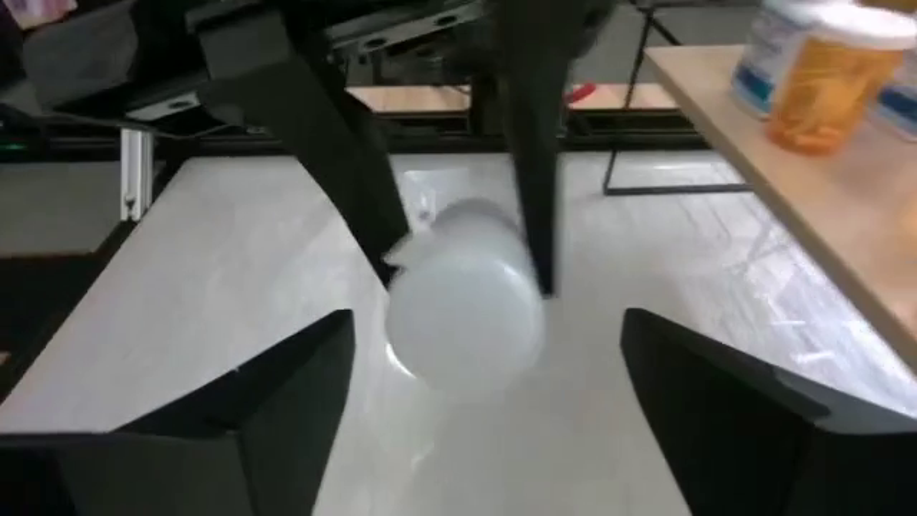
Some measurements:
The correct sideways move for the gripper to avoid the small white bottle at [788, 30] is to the left.
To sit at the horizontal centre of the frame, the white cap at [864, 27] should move left.
